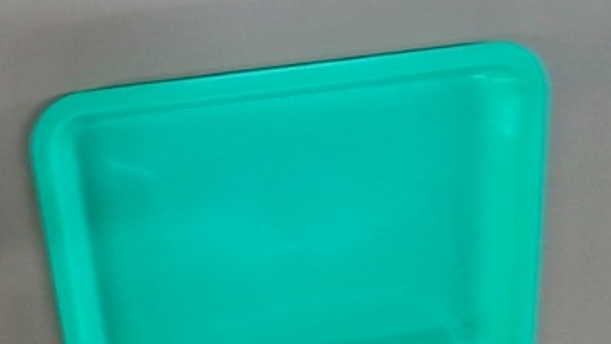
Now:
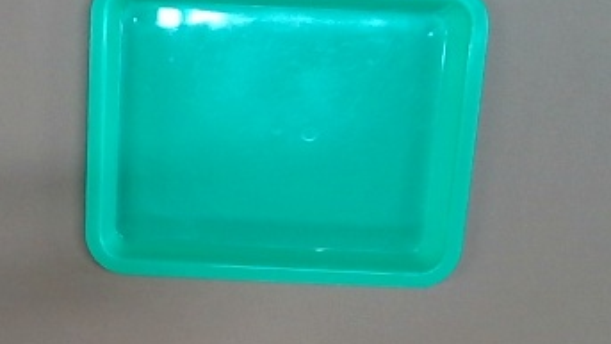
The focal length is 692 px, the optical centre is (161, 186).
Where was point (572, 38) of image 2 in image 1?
out of view
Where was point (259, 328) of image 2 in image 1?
out of view
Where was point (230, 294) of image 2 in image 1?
out of view
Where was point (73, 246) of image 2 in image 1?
out of view
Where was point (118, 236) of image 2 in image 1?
out of view
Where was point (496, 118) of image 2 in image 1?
[557, 185]
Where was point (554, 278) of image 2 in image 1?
out of view
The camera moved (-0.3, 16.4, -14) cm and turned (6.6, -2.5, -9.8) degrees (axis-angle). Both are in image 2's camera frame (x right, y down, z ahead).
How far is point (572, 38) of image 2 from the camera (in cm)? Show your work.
Match in image 1: out of view, so can't triangulate
Estimated depth ≈ 59.3 cm
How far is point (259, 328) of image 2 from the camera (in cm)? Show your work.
Match in image 1: out of view, so can't triangulate
Estimated depth ≈ 65.0 cm
